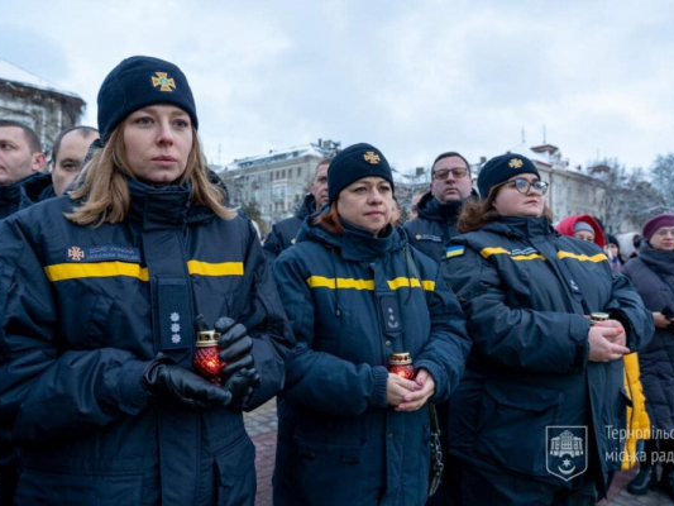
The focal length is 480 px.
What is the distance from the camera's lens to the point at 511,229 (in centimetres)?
325

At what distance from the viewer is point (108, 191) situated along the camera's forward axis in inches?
74.5

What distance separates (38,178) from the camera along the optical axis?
355cm

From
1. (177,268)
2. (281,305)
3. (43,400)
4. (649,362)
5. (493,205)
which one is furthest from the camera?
(649,362)

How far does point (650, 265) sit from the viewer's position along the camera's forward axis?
488 centimetres

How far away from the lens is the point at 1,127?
4.04m

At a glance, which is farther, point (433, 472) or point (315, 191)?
point (315, 191)

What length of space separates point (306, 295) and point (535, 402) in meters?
1.53

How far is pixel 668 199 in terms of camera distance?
42.1m

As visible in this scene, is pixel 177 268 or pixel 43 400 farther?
pixel 177 268

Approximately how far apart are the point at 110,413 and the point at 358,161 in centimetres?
190

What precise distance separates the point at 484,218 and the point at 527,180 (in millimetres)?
391

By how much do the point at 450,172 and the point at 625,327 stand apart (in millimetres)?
2425

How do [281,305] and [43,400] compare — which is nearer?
[43,400]

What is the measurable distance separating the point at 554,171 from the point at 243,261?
233 feet

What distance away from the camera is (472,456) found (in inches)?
118

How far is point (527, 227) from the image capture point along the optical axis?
3241 mm

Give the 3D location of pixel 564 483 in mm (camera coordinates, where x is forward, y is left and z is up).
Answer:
(2817, -1343, -1362)

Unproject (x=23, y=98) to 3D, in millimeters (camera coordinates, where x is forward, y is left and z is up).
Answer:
(25693, 16741, 8271)

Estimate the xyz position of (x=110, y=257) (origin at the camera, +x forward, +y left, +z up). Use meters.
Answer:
(1.81, 0.85, -0.02)

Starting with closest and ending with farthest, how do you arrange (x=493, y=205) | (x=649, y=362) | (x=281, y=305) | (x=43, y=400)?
(x=43, y=400)
(x=281, y=305)
(x=493, y=205)
(x=649, y=362)

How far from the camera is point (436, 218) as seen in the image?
5.06m

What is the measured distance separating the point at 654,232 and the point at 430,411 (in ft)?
12.0
